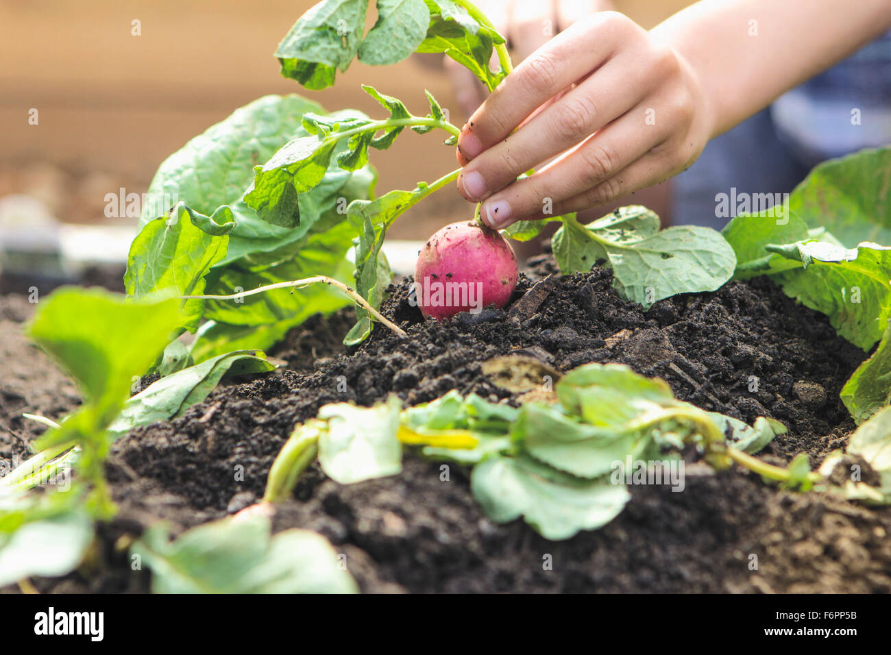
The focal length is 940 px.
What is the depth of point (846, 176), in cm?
34.4
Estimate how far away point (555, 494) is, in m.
0.19
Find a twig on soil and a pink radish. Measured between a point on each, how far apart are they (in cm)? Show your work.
Twig on soil: at (308, 282), depth ≈ 26.1 cm
Pink radish: at (464, 271), depth ≈ 26.8 cm
Difference in the image plane ≈ 4.4 cm
Depth difference = 26.8 - 26.1 = 0.7 cm
Total distance = √(difference in the image plane² + depth difference²) = √(4.4² + 0.7²) = 4.5 cm
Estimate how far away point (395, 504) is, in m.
0.19
